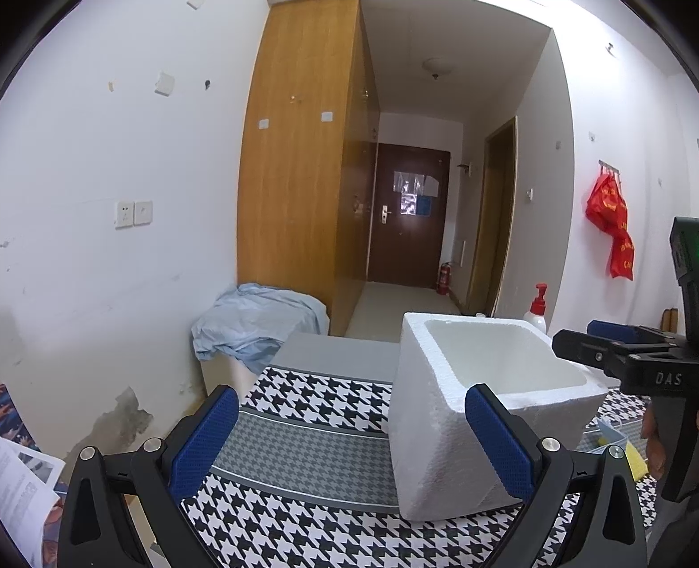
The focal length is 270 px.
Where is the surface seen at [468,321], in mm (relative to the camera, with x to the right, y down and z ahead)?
(142, 42, 300)

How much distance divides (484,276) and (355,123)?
2021 mm

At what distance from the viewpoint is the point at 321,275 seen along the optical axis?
148.4 centimetres

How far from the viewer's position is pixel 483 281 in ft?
8.77

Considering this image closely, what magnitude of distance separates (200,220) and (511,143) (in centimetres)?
244.7

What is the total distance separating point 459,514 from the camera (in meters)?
0.18

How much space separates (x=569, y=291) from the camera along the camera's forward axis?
46.01 inches

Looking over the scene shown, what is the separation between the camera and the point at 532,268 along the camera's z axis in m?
1.52

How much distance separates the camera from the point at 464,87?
2.17 meters

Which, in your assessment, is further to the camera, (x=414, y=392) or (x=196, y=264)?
(x=196, y=264)

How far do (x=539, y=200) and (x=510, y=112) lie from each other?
40.64 inches

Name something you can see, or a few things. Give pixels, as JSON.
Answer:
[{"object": "houndstooth tablecloth", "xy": [305, 543]}]

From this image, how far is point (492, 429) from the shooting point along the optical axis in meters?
0.08

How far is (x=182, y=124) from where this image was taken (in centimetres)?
84.2

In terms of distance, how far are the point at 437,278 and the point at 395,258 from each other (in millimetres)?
690

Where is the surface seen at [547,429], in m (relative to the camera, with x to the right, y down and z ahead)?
(0.158, 0.111, 0.151)

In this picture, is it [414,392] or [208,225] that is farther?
[208,225]

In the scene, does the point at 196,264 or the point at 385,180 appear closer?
the point at 196,264
